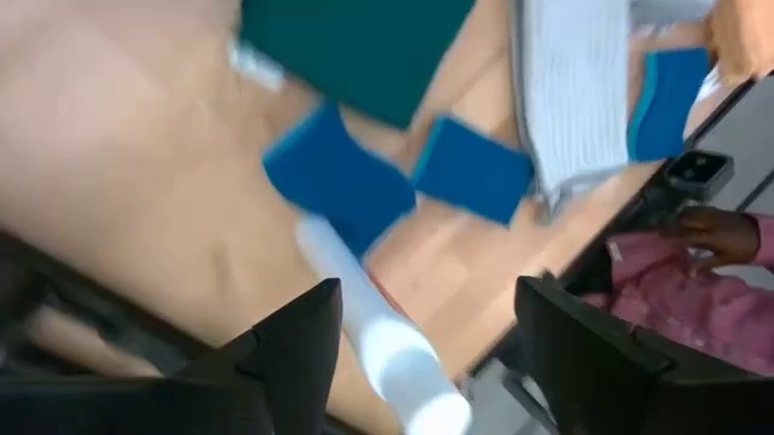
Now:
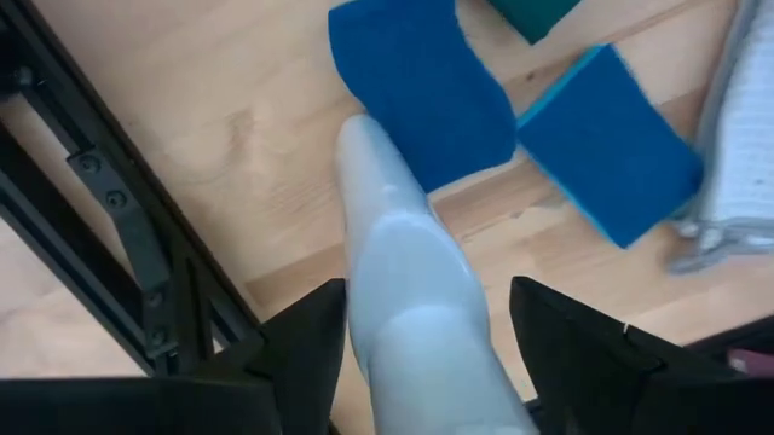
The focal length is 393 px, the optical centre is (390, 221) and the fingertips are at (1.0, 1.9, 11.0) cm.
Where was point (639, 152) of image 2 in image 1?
[491, 168]
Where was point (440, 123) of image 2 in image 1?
[363, 202]
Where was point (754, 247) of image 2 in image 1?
[577, 192]
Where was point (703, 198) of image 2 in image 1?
[539, 179]
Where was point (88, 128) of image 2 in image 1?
[101, 308]
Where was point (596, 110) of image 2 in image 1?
[456, 154]
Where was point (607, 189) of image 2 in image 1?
[482, 196]
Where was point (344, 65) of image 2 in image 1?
[283, 186]
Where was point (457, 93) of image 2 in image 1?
[366, 179]
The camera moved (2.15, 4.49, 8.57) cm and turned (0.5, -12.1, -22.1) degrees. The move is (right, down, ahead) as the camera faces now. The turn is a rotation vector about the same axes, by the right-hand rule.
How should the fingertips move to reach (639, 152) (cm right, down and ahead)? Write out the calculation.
Match in image 1: (491, 168)
Lens distortion: small
Without the rotation = (491, 168) rotated by (-0.5, 12.1, 22.1) degrees = (597, 229)
Parallax in y = 229 − 152 = 77 px
Pixels from centre = 229 − 221 = 8 px
Depth = (focal length × move down − pixels from centre × move ahead) ÷ parallax = (393 × 4.49 − 8 × 8.57) ÷ 77 = (1764.57 − 68.56) ÷ 77 = 1696.01 ÷ 77 = 22.0 cm
Right of the camera = (x − centre x) × depth ÷ focal length = (639 − 390) × 22.0 ÷ 393 = 13.9 cm
Down from the camera = (y − centre y) × depth ÷ focal length = (152 − 221) × 22.0 ÷ 393 = -3.9 cm
From the fingertips = (right, down, depth) − fingertips = (13.9, -3.9, 22.0) − (1.0, 1.9, 11.0) = (12.9, -5.8, 11.0) cm
If I closed now, would that point be between the fingertips? no
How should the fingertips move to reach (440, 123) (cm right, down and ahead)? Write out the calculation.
Match in image 1: (363, 202)
Lens distortion: small
Without the rotation = (363, 202) rotated by (-0.5, 12.1, 22.1) degrees = (453, 212)
Parallax in y = 212 − 123 = 89 px
Pixels from centre = 212 − 221 = -9 px
Depth = (focal length × move down − pixels from centre × move ahead) ÷ parallax = (393 × 4.49 − (-9) × 8.57) ÷ 89 = (1764.57 − (-77.13)) ÷ 89 = 1841.7 ÷ 89 = 20.7 cm
Right of the camera = (x − centre x) × depth ÷ focal length = (440 − 390) × 20.7 ÷ 393 = 2.6 cm
Down from the camera = (y − centre y) × depth ÷ focal length = (123 − 221) × 20.7 ÷ 393 = -5.2 cm
From the fingertips = (right, down, depth) − fingertips = (2.6, -5.2, 20.7) − (1.0, 1.9, 11.0) = (1.6, -7.1, 9.7) cm
If I closed now, would that point be between the fingertips? no
